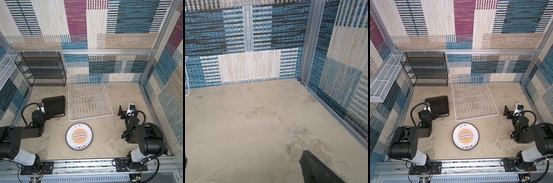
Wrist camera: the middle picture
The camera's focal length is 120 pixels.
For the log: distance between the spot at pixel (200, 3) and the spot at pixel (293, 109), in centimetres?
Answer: 42.9 centimetres
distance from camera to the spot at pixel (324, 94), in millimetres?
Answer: Its depth is about 475 millimetres.
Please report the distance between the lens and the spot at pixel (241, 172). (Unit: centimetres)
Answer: I'd say 19.8 centimetres.
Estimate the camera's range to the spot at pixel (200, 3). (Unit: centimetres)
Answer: Approximately 33.7 centimetres.
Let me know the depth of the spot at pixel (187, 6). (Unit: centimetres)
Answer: 32.5 centimetres or so.
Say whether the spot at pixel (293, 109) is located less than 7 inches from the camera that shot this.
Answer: nope
